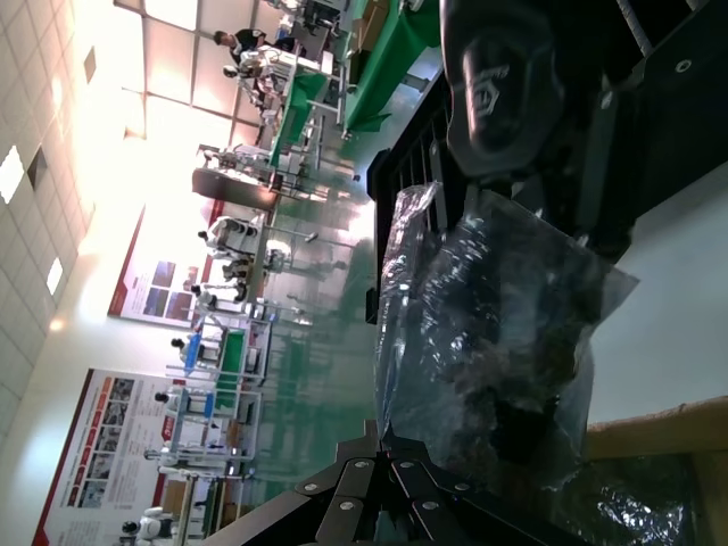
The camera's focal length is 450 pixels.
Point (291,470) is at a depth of 458 cm.
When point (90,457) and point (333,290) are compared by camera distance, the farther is point (90,457).
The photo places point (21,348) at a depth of 617 cm.
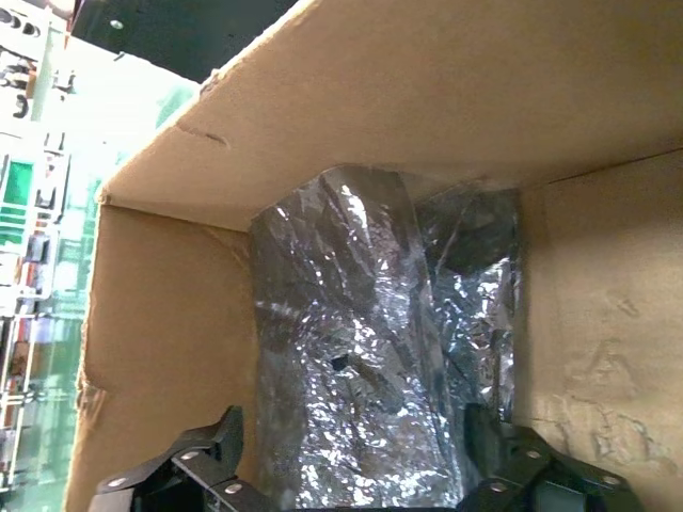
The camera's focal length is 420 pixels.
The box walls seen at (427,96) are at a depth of 14 cm.
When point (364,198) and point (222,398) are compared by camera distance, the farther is point (222,398).
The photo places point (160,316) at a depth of 24 cm.
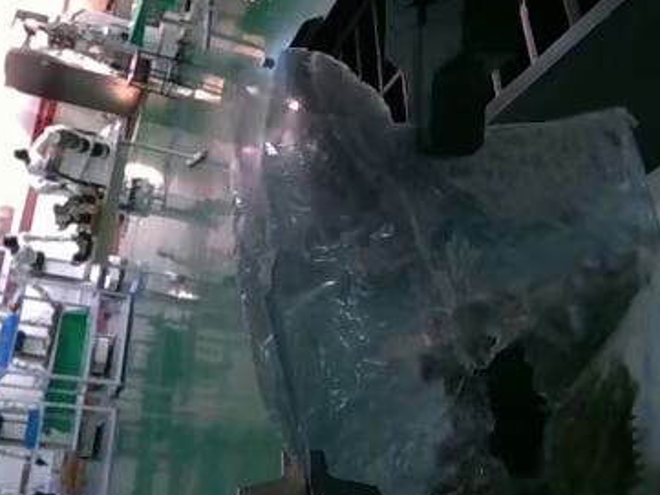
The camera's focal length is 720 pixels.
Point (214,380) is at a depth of 432 cm.
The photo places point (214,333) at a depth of 450 cm.
